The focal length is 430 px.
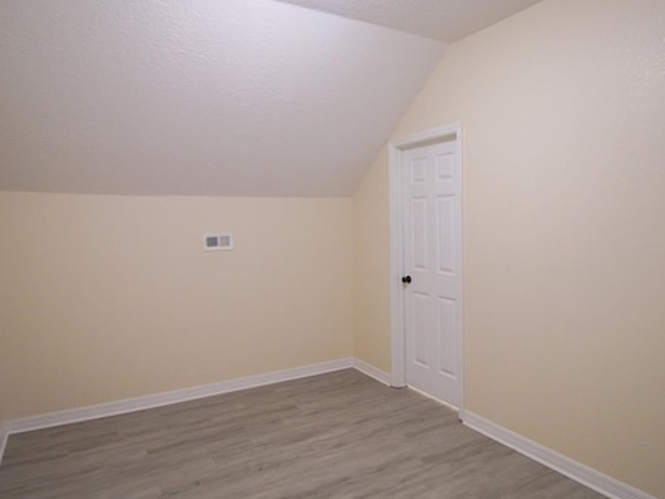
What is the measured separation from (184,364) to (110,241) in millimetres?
1175

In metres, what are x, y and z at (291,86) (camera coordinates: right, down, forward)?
(-0.29, -1.14, 2.94)

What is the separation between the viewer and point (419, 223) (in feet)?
11.7

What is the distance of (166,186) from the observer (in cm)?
340

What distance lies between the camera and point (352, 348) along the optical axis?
4384 mm

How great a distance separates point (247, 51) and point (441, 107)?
147cm

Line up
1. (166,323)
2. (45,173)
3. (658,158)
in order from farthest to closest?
(166,323), (45,173), (658,158)

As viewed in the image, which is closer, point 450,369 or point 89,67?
point 89,67

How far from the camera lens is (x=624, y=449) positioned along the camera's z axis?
222cm

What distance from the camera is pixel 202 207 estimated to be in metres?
3.63

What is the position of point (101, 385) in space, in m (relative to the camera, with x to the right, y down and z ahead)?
(-1.78, 1.04, 3.31)

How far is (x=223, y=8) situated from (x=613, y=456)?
10.5ft

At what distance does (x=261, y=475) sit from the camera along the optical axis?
2.49 meters

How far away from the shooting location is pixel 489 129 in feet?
9.22

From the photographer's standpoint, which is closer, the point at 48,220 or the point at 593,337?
the point at 593,337

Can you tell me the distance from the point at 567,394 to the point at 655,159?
1348 mm

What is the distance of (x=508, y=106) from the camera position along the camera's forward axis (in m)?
2.67

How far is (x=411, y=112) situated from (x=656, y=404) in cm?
248

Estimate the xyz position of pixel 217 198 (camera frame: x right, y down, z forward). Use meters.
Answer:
(-1.00, -0.45, 3.68)

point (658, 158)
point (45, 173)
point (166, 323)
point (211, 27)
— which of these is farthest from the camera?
point (166, 323)

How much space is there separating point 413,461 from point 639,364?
134 centimetres

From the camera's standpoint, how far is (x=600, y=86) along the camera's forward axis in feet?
7.27

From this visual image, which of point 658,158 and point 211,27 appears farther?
point 211,27
